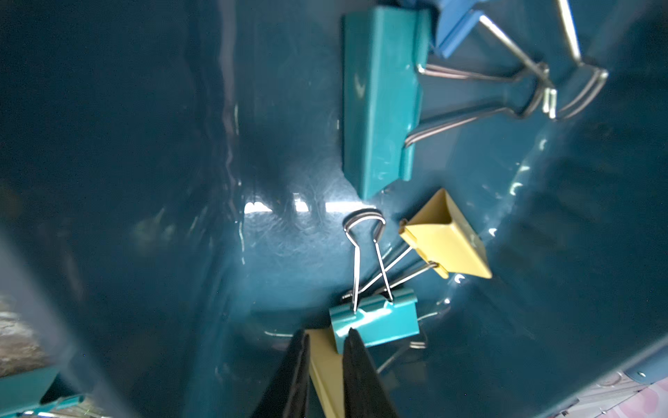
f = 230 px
Question: If the camera were focused on the teal clip at (386, 33), would switching to the yellow clip at (439, 234) mean focusing farther away?
Answer: Yes

Question: Which side edge of the image is the yellow clip at (439, 234) close to, right or left?
Answer: Right

Question: Scanning sideways across the image, starting from which edge, right or left, would the yellow clip at (439, 234) turn up sooner?
Answer: Right

Question: If you slide a card upward over the picture from the bottom, which of the yellow clip at (439, 234) or the teal clip at (386, 33) disappears later?
Answer: The teal clip

Question: If I tell someone to run a cable straight from the camera to one object, which needs less cable, the teal clip at (386, 33) or the yellow clip at (439, 234)?
Answer: The teal clip

